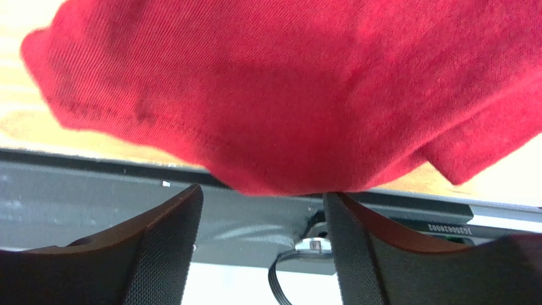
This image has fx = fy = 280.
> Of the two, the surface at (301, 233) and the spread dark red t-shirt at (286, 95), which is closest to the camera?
the spread dark red t-shirt at (286, 95)
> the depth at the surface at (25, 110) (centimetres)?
about 12.2 centimetres
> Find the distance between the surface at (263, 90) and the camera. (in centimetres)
about 11.1 centimetres
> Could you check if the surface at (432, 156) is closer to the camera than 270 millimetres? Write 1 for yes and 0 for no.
1
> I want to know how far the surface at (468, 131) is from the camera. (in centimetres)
about 10.6 centimetres
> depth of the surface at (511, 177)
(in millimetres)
about 155 millimetres
